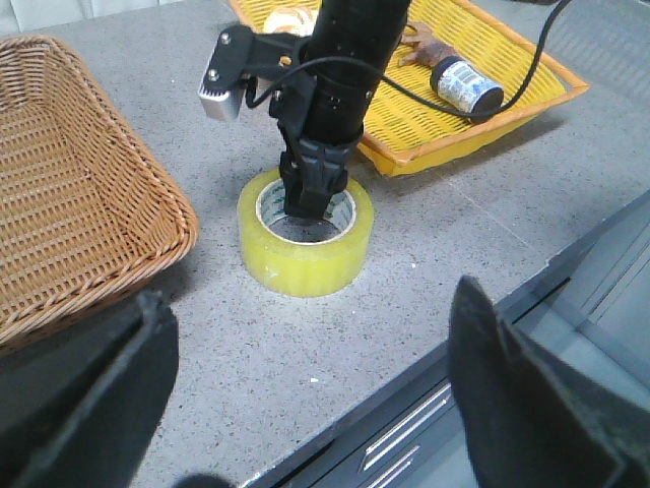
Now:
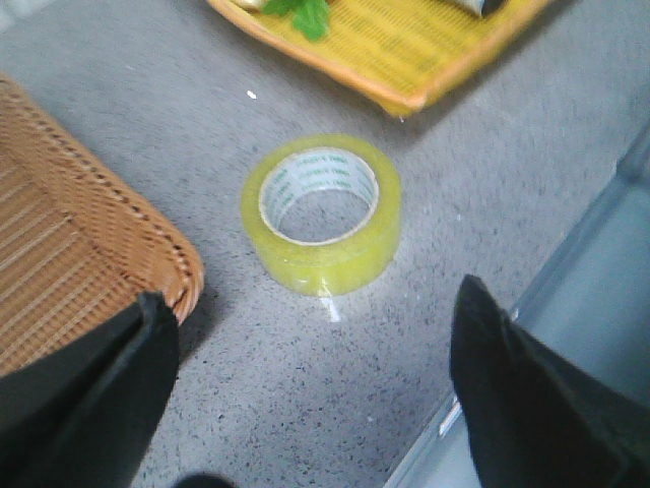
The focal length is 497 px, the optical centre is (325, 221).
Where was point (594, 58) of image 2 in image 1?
[551, 179]
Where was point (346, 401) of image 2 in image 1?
[281, 379]
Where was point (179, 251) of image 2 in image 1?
[182, 213]
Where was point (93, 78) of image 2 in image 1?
[141, 80]
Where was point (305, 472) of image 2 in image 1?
[228, 425]
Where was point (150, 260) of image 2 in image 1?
[152, 220]
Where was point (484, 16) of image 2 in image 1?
[473, 125]
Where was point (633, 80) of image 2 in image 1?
[577, 203]
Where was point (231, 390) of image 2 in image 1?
[185, 346]
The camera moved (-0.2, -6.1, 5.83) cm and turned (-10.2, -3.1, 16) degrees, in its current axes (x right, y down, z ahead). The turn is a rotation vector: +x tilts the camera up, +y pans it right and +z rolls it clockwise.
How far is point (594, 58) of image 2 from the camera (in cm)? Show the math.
Same point in image 1: (551, 179)
Lens distortion: small
Without the rotation = (551, 179) rotated by (10.2, 3.1, -16) degrees = (560, 16)
Shift in y = 16 - 58 = -42 px
Pixels from centre = 16 - 221 = -205 px
Depth = (focal length * move down - pixels from centre * move ahead) / shift = (497 * (-6.1) - (-205) * 5.83) / (-42) = (-3031.7 - (-1195.15)) / (-42) = -1836.55 / (-42) = 43.7 cm
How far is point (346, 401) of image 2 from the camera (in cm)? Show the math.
Same point in image 1: (281, 379)
Lens distortion: small
Without the rotation = (281, 379) rotated by (10.2, 3.1, -16) degrees = (340, 289)
Shift in y = 289 - 401 = -112 px
Pixels from centre = 289 - 221 = 68 px
Depth = (focal length * move down - pixels from centre * move ahead) / shift = (497 * (-6.1) - 68 * 5.83) / (-112) = (-3031.7 - 396.44) / (-112) = -3428.14 / (-112) = 30.6 cm
